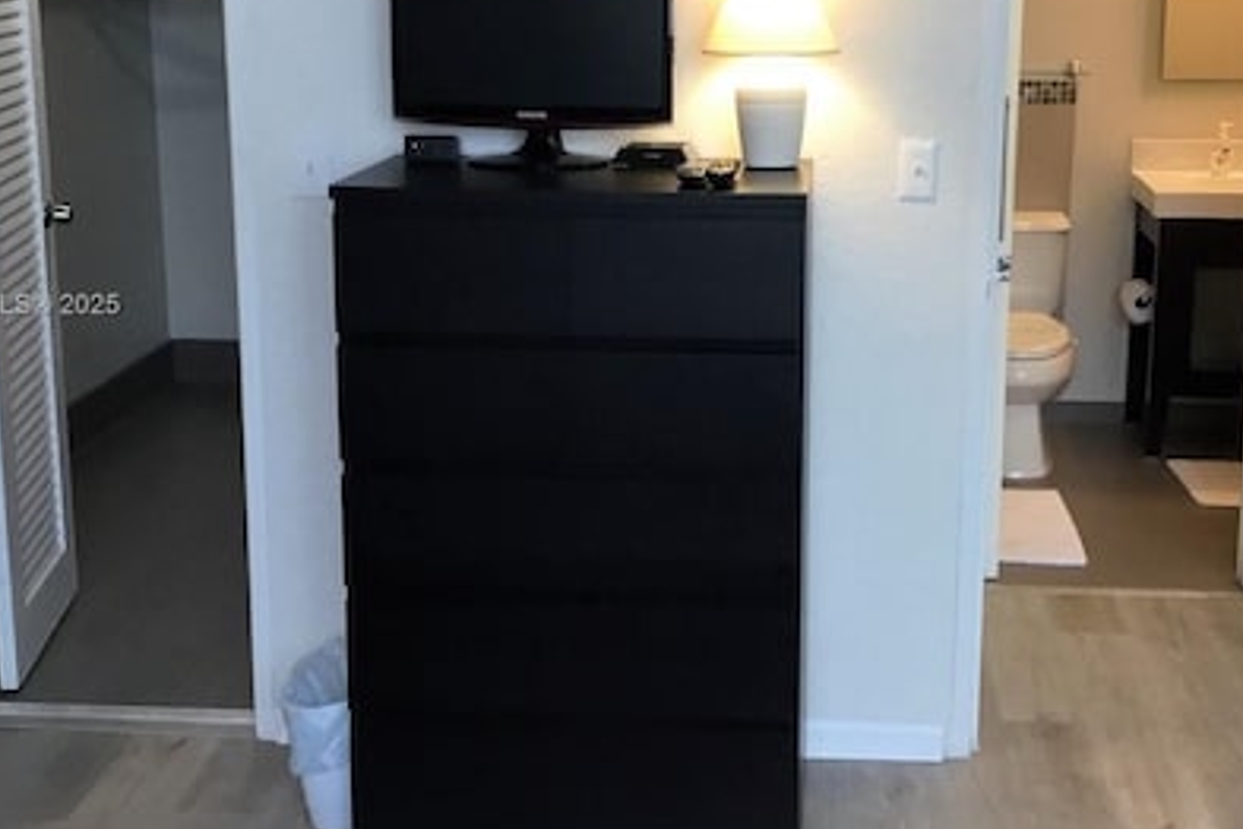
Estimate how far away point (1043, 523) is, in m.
4.391
